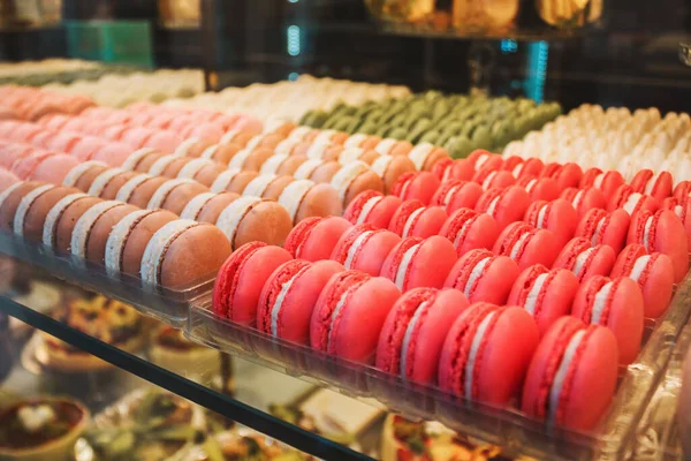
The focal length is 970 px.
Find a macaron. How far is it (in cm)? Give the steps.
Pixel: (571, 375)
Opposite edges: (552, 427), (591, 325)
Size in the image = sqrt((591 - 552)^2 + (427 - 325)^2) = 109 px
Actual size ≈ 4.5 cm
Depth = focal length * actual size / size in the image = 970 * 4.5 / 109 = 40.0 cm
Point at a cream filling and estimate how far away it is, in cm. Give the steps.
Pixel: (562, 375)
Opposite edges: (549, 424), (578, 331)
Size in the image = sqrt((578 - 549)^2 + (424 - 331)^2) = 97 px
Actual size ≈ 4.0 cm
Depth = focal length * actual size / size in the image = 970 * 4.0 / 97 = 40.0 cm
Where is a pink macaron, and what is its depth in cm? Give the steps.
Pixel: (487, 353)
Opposite edges: (456, 394), (521, 309)
Size in the image = sqrt((521 - 456)^2 + (394 - 309)^2) = 107 px
Actual size ≈ 4.6 cm
Depth = focal length * actual size / size in the image = 970 * 4.6 / 107 = 41.7 cm
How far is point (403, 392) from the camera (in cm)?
42.3
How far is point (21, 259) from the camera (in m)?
0.593
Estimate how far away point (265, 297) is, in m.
0.477
